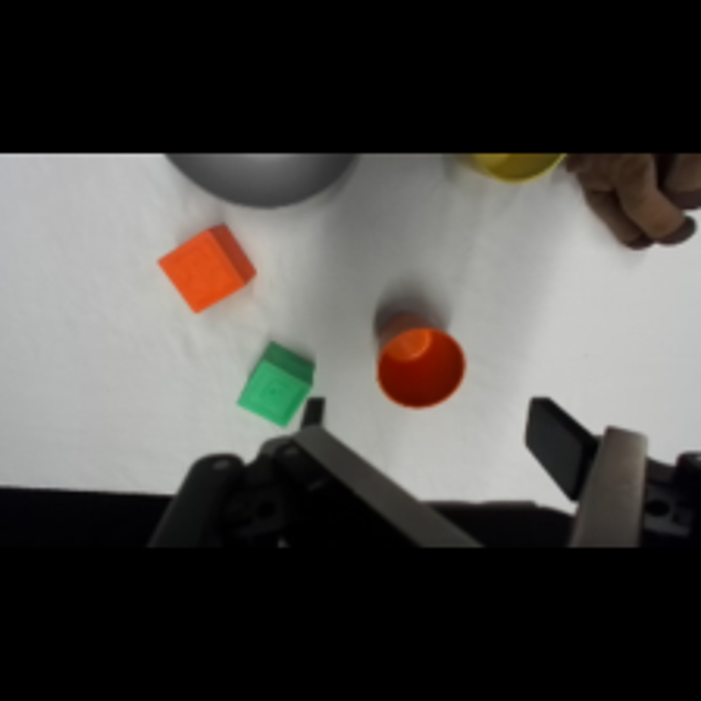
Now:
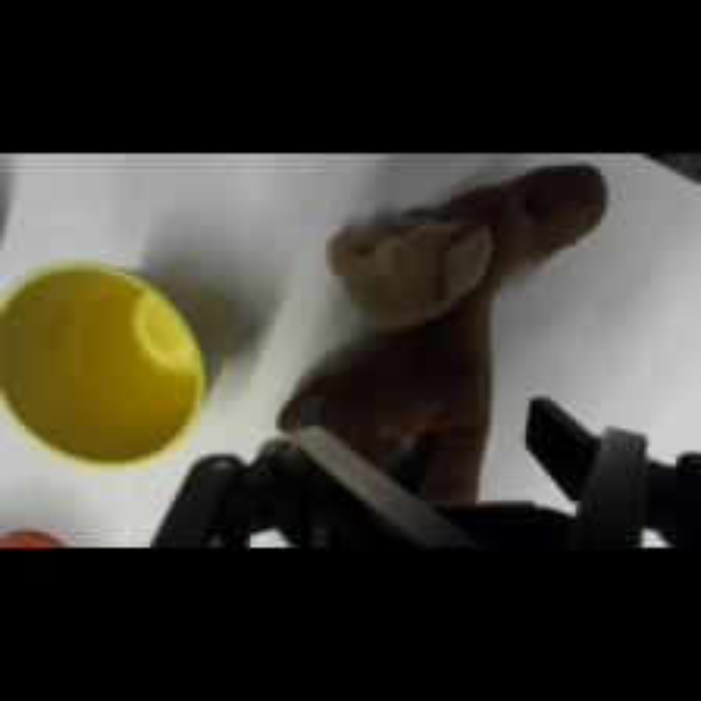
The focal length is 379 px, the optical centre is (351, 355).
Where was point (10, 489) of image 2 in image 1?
[389, 285]
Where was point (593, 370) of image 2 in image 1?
out of view
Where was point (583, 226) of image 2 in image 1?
out of view
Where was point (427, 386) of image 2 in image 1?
out of view
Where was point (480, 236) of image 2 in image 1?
out of view
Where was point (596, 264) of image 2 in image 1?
out of view
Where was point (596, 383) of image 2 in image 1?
out of view
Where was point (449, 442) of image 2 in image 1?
out of view
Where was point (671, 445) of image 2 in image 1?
out of view
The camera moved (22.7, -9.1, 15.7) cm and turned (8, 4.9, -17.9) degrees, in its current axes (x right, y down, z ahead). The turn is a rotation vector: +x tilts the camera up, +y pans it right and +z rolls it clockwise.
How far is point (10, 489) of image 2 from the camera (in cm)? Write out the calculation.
Same point in image 1: (389, 285)
Lens distortion: small
Corrected for the turn = (389, 285) rotated by (-8, -4.9, 17.9) degrees = (368, 348)
Disparity in x = 368 - 10 = 358 px
Pixels from centre = 368 - 351 = 17 px
Depth = (focal length * move right - pixels from centre * move ahead) / disparity = (379 * 22.7 - 17 * 15.7) / 358 = (8603.3 - 266.9) / 358 = 8336.4 / 358 = 23.3 cm
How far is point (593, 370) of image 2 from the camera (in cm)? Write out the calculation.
Same point in image 1: out of view, so can't triangulate
Depth ≈ 21.9 cm
